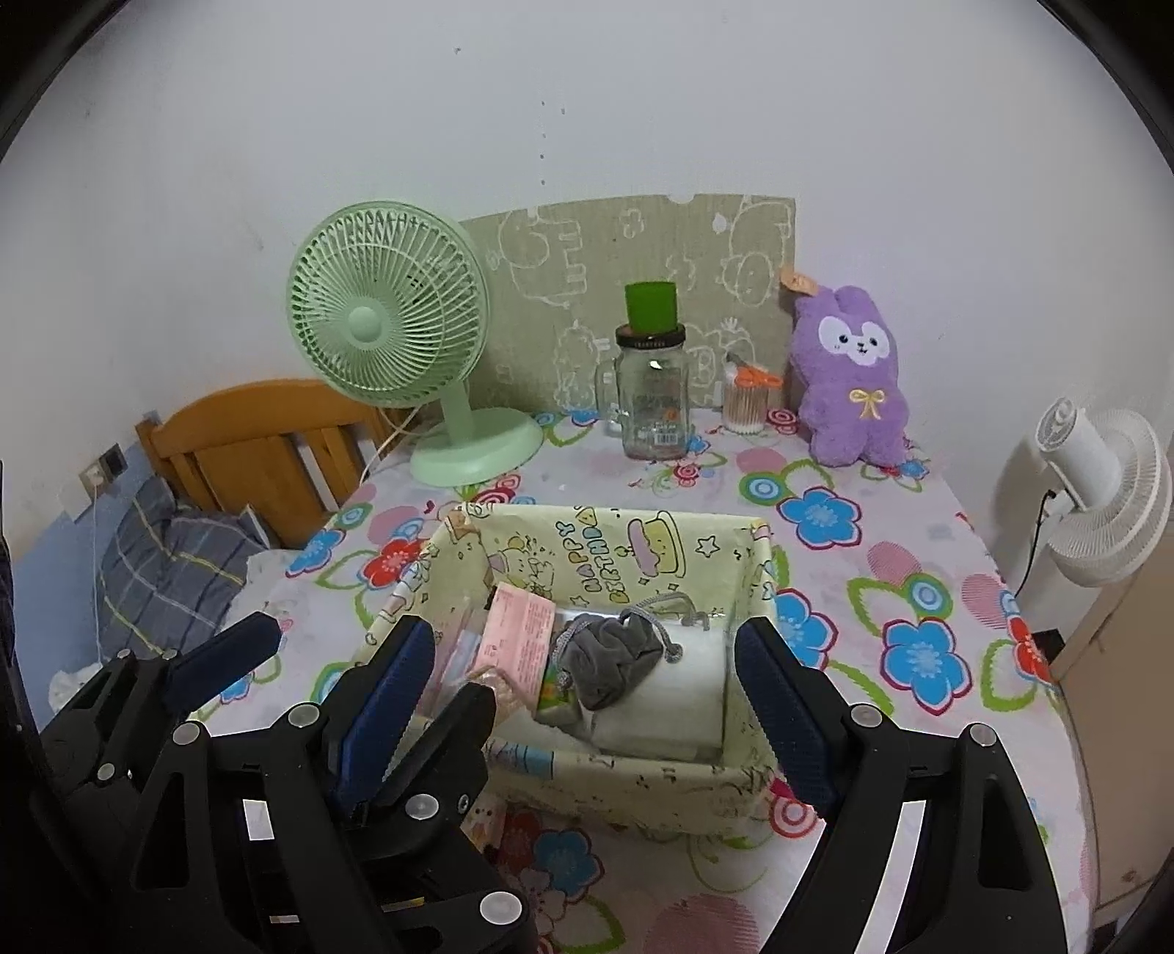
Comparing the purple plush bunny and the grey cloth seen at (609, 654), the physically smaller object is the grey cloth.
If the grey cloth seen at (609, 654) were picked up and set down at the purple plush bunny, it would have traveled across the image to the right.
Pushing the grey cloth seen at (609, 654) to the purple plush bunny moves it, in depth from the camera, farther
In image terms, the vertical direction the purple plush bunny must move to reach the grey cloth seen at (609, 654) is down.
